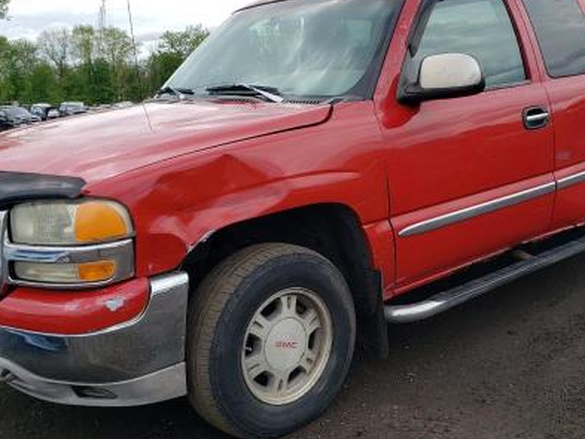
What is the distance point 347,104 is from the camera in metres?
3.22

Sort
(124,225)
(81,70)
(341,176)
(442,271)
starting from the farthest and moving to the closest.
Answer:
(81,70), (442,271), (341,176), (124,225)

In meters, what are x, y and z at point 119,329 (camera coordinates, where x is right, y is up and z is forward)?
(-0.59, -0.38, 2.58)

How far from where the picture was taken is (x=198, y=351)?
9.10 ft

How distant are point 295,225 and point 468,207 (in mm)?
931

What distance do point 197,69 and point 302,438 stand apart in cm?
221

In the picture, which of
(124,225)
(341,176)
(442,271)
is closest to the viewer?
(124,225)

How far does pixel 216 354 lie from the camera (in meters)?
2.78

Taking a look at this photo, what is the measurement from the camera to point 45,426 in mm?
3405

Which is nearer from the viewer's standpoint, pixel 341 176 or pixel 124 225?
pixel 124 225

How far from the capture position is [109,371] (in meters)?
2.63

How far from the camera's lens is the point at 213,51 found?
14.2 ft

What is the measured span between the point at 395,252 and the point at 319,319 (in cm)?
47

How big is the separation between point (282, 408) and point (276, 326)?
0.34 meters

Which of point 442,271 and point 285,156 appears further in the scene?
point 442,271

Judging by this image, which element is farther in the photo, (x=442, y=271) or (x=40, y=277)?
(x=442, y=271)

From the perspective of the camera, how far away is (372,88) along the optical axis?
3316mm

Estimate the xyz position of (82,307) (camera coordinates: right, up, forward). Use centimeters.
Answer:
(-71, -30, 256)

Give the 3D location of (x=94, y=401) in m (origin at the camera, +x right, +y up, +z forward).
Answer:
(-0.71, -0.66, 2.74)

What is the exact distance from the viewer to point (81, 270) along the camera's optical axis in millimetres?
2578

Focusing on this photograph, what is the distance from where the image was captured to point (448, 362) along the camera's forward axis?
3722mm

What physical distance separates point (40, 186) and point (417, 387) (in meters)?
1.92

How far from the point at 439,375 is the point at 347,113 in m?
1.37
